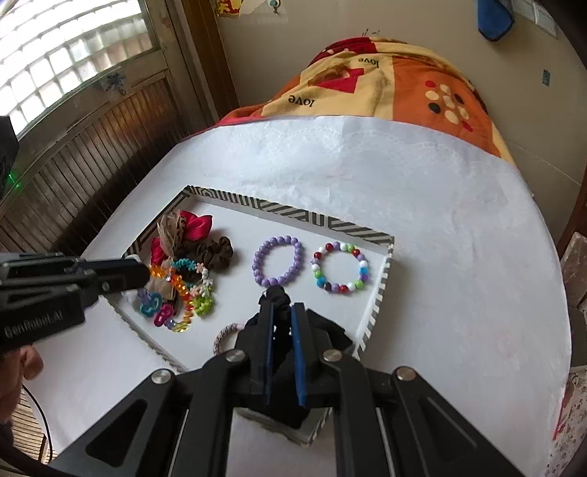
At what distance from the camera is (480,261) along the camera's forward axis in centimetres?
24.9

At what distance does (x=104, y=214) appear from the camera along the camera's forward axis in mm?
476

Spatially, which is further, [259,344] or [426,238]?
[426,238]

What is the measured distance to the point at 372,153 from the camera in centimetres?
34.6

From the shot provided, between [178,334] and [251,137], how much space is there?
36.4 centimetres

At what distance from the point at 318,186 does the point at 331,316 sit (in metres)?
0.200

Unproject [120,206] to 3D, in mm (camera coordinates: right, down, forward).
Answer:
(-383, -75, 425)

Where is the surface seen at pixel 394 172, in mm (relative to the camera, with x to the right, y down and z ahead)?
(154, -101, 332)

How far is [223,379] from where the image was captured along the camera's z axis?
0.207ft

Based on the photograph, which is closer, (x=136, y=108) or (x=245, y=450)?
(x=245, y=450)

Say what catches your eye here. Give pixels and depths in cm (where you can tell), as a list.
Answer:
- purple bead bracelet (278, 264)
- black scrunchie (276, 294): 12.6 cm
- mixed bead bracelet (340, 268)
- striped tray (289, 211): 30.5 cm
- multicolour bead bracelet (172, 297)
- pink woven bracelet (227, 333)

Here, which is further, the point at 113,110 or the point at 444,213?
the point at 113,110

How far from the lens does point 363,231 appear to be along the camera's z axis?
26.7cm

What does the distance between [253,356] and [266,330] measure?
0.052ft

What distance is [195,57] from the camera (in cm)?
54.9

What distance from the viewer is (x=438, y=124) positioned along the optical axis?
13.13 inches

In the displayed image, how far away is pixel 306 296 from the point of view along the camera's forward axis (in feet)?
0.843

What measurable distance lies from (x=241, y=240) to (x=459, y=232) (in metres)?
0.311
